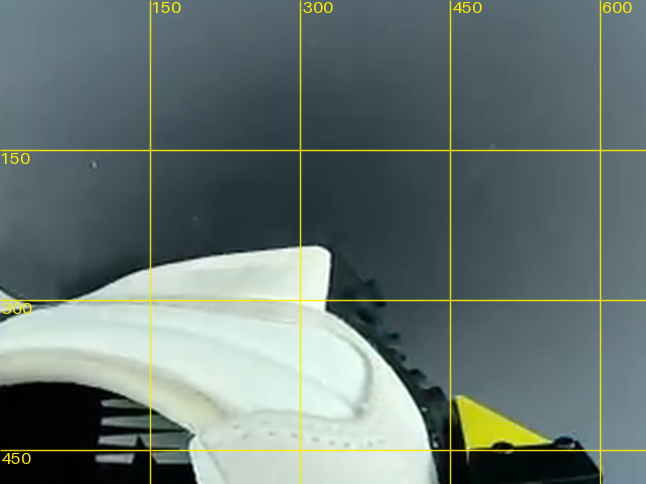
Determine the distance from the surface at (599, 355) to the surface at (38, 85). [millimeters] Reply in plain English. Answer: I get 339 mm.
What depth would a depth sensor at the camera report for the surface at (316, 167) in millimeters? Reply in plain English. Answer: Roughly 205 mm from the viewpoint.
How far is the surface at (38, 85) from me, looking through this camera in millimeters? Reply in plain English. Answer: Depth: 209 mm.
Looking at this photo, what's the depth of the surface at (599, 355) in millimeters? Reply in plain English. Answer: Somewhere near 203 mm.
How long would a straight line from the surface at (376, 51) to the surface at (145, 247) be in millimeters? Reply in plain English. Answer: Roughly 144 mm.
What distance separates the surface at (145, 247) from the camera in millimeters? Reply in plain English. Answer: Maybe 207 mm.
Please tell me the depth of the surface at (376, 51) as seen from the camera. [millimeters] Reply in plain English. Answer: Maybe 205 mm.
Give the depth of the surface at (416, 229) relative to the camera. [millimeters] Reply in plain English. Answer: Roughly 204 mm from the viewpoint.
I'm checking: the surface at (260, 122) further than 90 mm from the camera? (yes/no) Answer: Yes.
